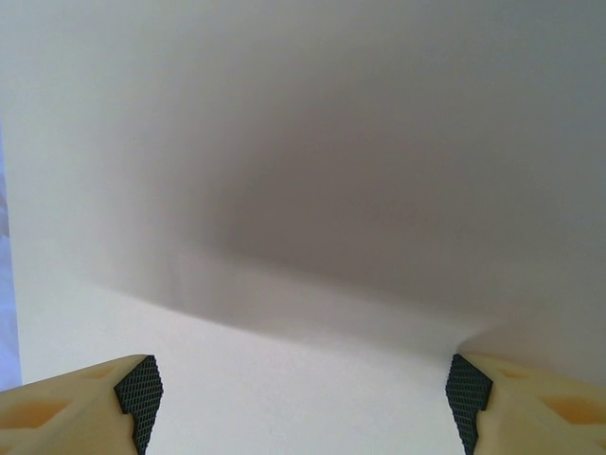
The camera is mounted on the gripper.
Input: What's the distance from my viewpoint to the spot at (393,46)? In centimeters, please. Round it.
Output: 8 centimeters
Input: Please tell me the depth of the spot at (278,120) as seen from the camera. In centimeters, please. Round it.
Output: 9 centimeters
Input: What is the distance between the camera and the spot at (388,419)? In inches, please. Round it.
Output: 4 inches
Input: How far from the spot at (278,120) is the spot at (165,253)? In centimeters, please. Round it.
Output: 5 centimeters
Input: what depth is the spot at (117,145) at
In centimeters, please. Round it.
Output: 10 centimeters
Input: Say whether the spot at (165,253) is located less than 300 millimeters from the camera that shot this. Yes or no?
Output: yes
